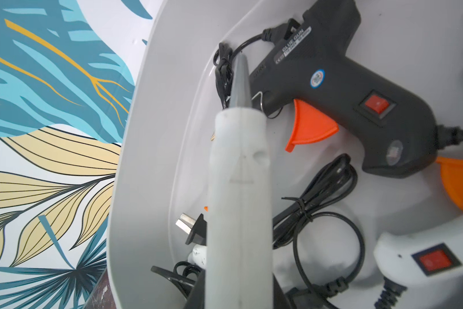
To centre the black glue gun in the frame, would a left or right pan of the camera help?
right

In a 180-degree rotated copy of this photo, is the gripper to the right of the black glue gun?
yes

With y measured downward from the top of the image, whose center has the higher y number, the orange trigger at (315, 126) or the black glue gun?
the orange trigger

